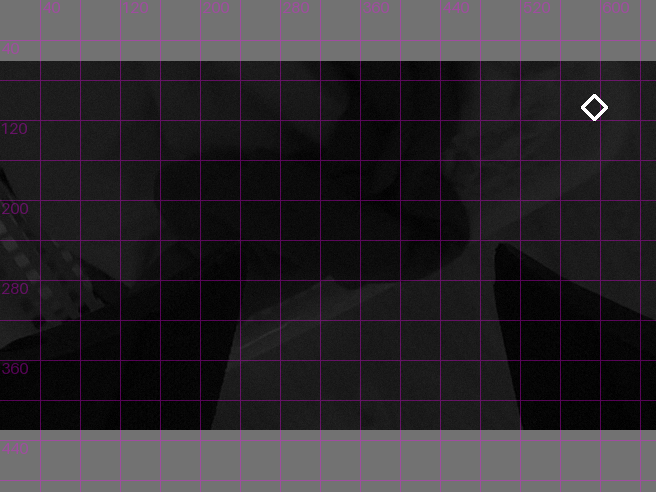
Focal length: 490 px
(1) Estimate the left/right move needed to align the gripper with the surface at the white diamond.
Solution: Right by 0.122 meters
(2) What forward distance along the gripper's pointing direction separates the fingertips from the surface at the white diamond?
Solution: 0.125 meters
